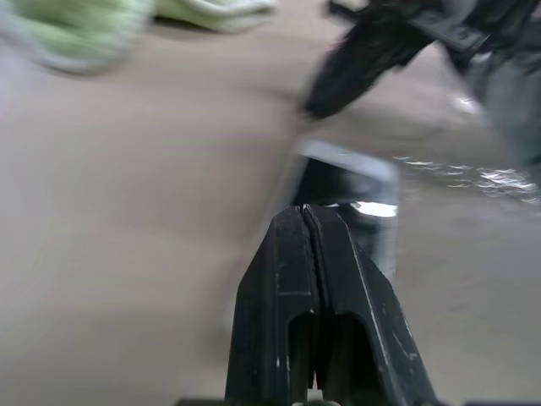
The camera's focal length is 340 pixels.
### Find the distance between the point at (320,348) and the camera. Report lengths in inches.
2.5

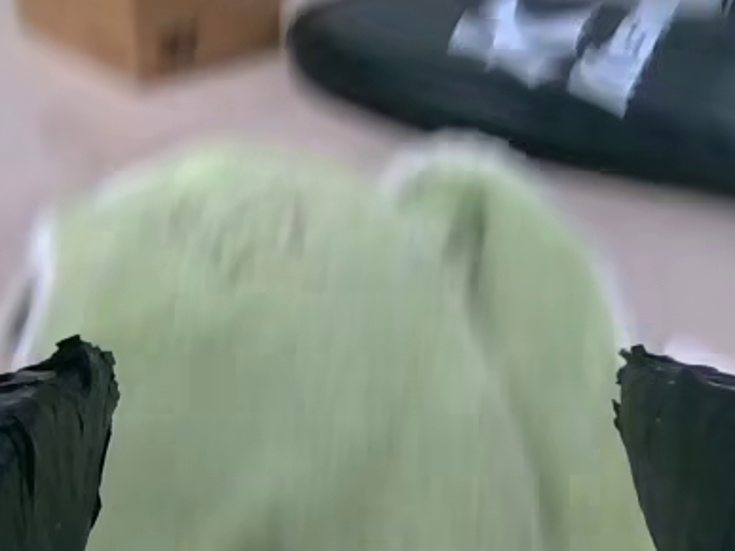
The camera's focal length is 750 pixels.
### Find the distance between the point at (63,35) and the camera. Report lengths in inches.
16.1

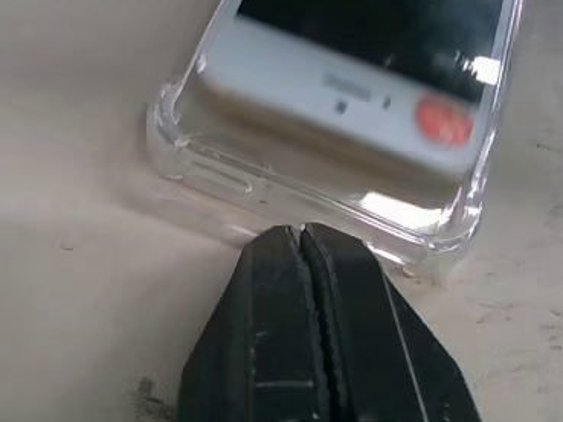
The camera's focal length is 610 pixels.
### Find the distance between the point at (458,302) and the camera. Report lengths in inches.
4.1

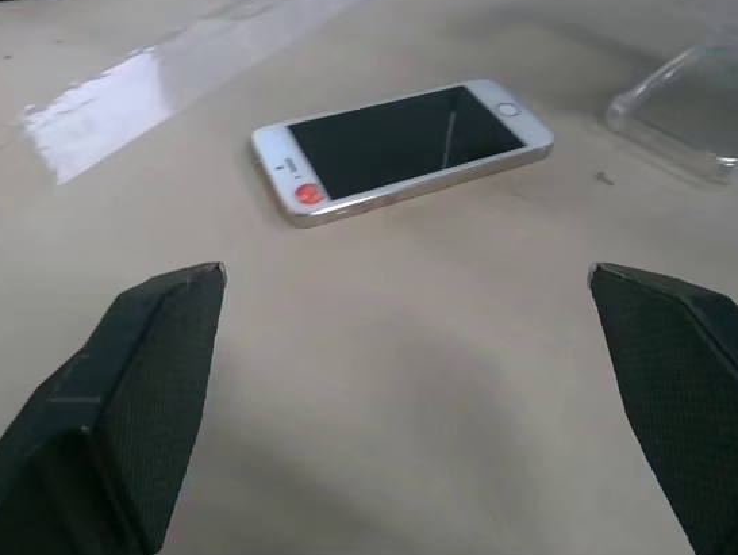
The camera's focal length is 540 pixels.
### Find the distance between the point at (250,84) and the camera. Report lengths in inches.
9.7

